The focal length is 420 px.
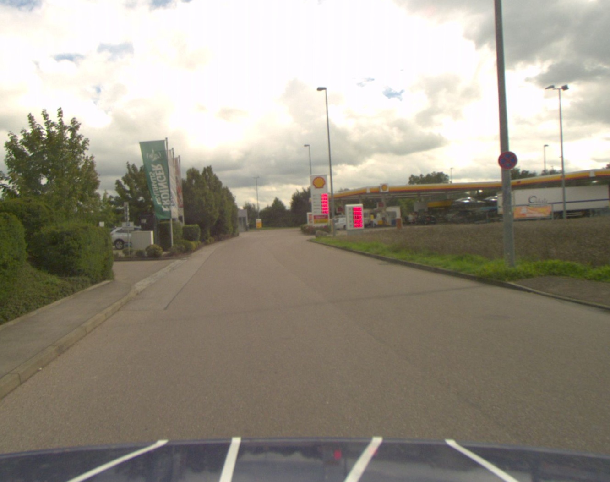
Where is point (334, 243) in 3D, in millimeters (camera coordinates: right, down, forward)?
(1609, 125, 27316)

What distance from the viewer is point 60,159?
18.8 metres

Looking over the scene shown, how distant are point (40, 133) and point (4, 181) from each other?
304cm

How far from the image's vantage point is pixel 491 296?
9590 millimetres

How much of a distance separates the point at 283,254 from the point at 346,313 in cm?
1381

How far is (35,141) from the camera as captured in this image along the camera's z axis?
18193 millimetres

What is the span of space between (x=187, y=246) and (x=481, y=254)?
14.6 metres

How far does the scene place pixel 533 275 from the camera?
33.2 feet

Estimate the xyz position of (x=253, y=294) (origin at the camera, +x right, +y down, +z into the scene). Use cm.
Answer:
(-131, 127, 982)

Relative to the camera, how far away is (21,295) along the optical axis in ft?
21.8

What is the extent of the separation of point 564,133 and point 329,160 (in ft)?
73.1

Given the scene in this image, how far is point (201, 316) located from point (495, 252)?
983cm

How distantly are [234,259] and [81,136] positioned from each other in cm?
1021

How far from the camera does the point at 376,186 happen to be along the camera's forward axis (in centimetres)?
5945

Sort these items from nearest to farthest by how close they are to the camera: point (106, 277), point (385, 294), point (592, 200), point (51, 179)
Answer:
point (385, 294) → point (106, 277) → point (51, 179) → point (592, 200)

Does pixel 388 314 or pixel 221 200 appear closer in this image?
pixel 388 314

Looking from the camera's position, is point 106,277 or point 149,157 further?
point 149,157

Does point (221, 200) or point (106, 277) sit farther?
point (221, 200)

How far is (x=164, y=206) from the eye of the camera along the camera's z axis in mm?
22816

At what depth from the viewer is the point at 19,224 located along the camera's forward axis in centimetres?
910

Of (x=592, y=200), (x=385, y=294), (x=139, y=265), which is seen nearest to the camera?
(x=385, y=294)

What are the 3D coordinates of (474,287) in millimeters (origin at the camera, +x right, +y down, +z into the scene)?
(3797, 1073, 10561)

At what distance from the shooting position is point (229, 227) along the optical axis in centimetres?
3864
